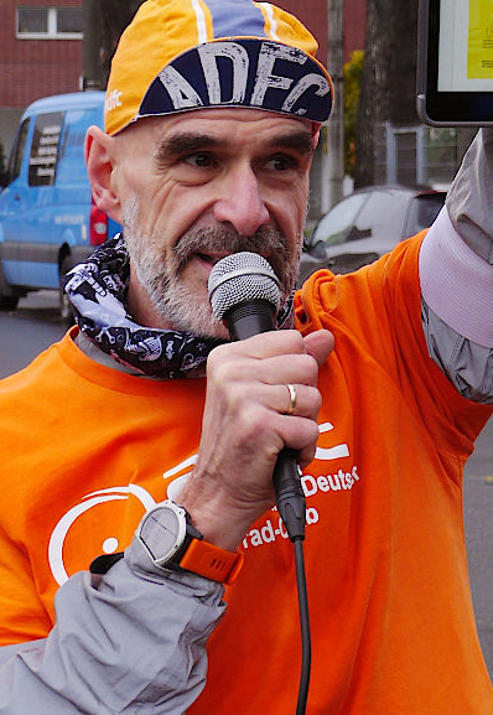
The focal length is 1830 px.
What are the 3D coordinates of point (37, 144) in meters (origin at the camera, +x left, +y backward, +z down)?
(2.18, -19.15, -2.23)

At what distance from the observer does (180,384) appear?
77.9 inches

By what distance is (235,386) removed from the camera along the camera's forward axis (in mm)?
1639

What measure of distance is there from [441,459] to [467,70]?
47 centimetres

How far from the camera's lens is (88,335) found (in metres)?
2.03

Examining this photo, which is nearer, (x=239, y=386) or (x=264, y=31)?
(x=239, y=386)

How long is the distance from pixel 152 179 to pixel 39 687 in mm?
626

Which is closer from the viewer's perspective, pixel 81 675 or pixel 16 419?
pixel 81 675

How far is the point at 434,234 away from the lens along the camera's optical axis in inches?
86.1

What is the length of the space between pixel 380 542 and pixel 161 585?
40 centimetres

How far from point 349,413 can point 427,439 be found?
0.47 feet

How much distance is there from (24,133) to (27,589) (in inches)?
702

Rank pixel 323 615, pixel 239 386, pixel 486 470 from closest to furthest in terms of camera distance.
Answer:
pixel 239 386 → pixel 323 615 → pixel 486 470

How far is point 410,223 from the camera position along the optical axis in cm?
1446

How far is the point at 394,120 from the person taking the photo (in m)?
20.0

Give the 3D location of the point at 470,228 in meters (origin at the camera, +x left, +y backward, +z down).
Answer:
(-0.26, -2.09, -0.15)

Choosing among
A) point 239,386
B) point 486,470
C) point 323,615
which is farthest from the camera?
point 486,470

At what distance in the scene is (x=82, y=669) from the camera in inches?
65.4

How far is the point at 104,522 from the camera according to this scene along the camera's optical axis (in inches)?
75.3

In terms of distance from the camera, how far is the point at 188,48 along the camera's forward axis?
198 cm

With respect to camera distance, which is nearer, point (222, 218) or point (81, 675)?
point (81, 675)

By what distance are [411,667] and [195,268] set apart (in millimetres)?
489

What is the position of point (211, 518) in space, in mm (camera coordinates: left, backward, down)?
(32, -1677, 146)
